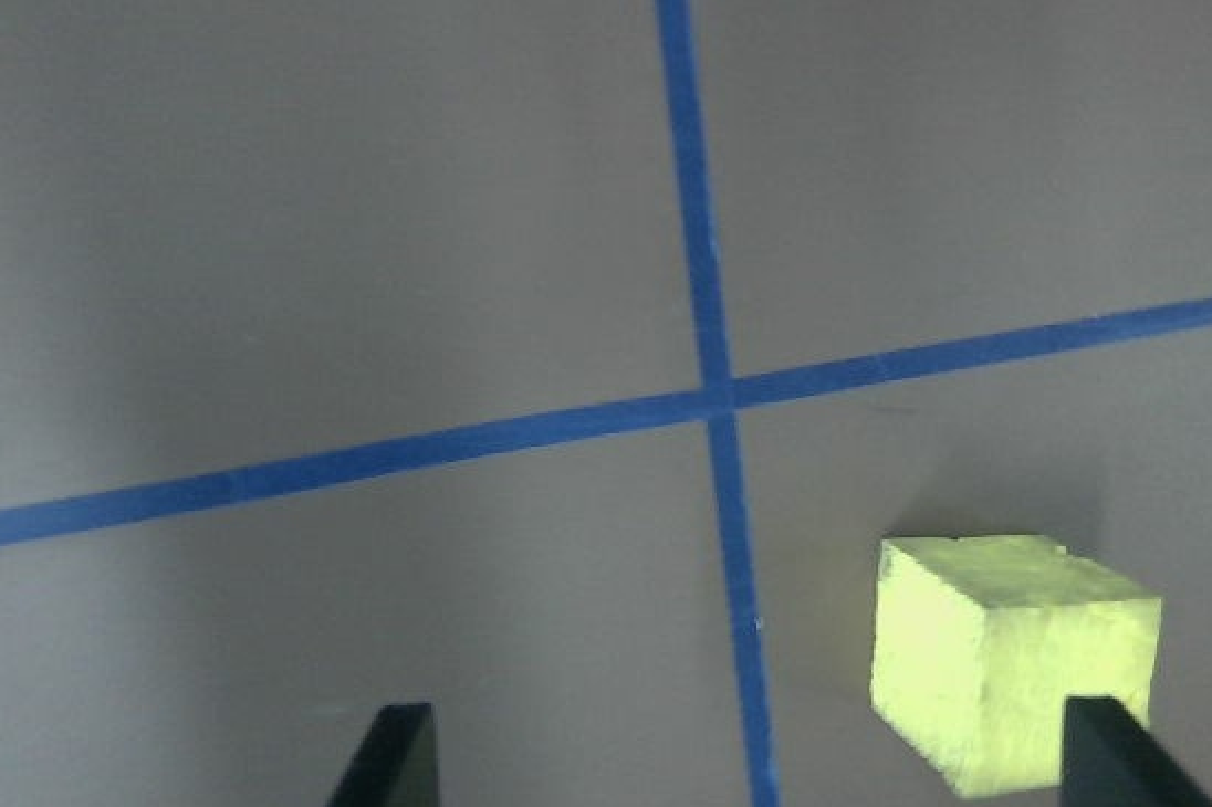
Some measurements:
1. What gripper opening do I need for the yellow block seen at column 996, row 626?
8.7 cm
